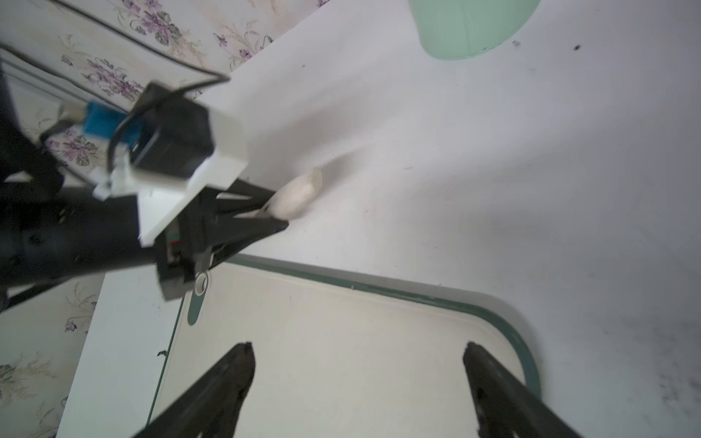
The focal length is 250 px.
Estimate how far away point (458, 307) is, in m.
0.170
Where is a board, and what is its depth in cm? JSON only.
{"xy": [341, 303], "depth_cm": 21.5}
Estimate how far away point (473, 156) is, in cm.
19.3
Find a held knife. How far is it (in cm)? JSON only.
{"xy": [299, 193], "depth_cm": 22.8}
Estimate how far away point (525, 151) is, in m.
0.175
